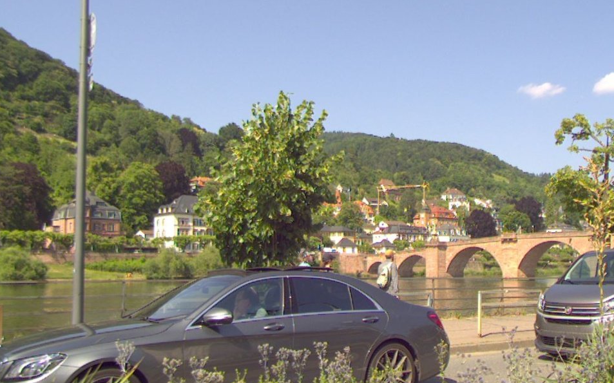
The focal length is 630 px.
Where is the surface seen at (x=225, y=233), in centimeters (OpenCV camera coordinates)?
(-172, 85, 1336)

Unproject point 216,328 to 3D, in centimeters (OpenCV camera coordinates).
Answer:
(-85, 125, 598)

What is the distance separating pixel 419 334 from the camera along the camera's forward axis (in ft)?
24.4

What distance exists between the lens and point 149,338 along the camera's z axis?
5.63m

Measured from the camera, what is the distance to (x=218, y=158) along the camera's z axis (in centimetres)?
1340

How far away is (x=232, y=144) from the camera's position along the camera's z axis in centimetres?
1360

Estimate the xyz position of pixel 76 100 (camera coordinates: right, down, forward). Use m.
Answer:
(-3.23, -1.22, 9.19)

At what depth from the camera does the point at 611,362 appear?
13.9 feet

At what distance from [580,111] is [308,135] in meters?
11.2

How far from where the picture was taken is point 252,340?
6.15m

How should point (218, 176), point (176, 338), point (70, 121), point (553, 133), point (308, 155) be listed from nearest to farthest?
point (176, 338), point (70, 121), point (308, 155), point (218, 176), point (553, 133)

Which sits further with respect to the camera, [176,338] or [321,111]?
[321,111]

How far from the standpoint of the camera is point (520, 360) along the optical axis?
33.0ft

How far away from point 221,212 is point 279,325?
671cm

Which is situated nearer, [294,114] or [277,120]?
[277,120]

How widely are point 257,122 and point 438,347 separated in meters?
9.17

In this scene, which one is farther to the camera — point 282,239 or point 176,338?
point 282,239

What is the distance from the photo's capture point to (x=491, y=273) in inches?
696

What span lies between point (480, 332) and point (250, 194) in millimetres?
5592

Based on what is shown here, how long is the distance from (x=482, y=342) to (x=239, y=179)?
5.81 metres

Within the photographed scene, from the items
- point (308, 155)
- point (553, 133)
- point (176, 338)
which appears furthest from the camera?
point (553, 133)

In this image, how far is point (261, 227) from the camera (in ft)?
40.8

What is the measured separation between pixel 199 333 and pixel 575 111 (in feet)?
57.4
